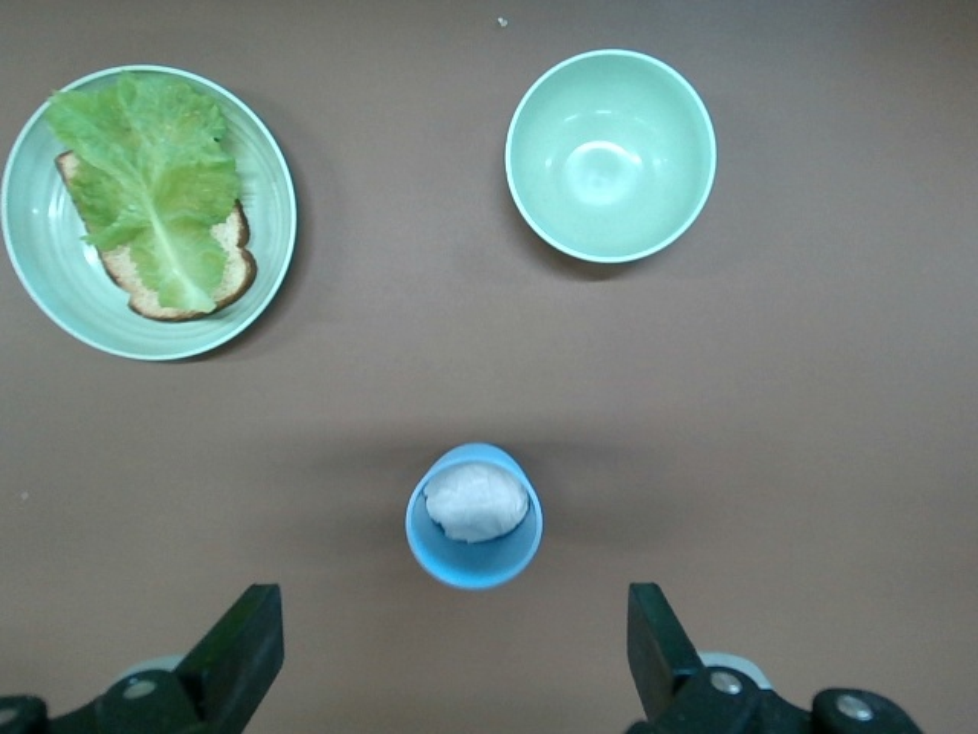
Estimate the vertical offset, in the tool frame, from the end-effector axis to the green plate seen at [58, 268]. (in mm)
114mm up
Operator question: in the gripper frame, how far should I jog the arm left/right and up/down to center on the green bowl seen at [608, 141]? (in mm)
90mm right, 202mm up
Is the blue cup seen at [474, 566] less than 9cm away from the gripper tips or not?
no
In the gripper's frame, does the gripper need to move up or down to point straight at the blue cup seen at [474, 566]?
down
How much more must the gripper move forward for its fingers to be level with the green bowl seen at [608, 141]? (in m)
0.267m
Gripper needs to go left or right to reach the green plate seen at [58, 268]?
left
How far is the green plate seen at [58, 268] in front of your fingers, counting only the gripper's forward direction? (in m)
0.258m
